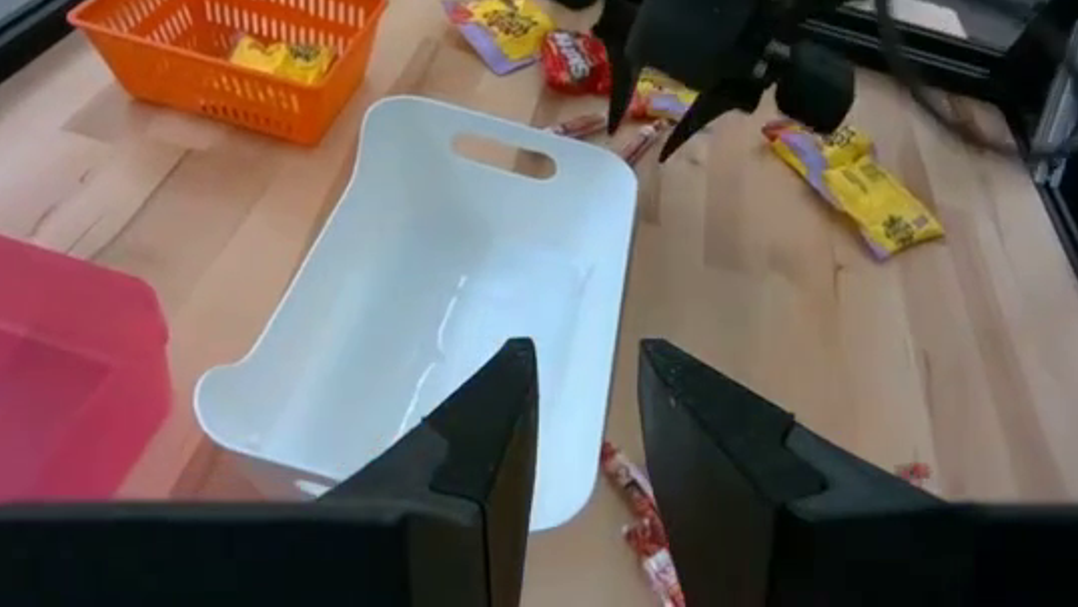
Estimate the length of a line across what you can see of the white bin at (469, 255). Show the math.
True size ≈ 14.0 cm
Opposite edges: (289, 289), (616, 337)
Apparent size = √((616 - 289)² + (337 - 289)²) = 331 px
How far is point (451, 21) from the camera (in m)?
0.512
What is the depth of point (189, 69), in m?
0.371
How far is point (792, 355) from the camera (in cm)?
37.0
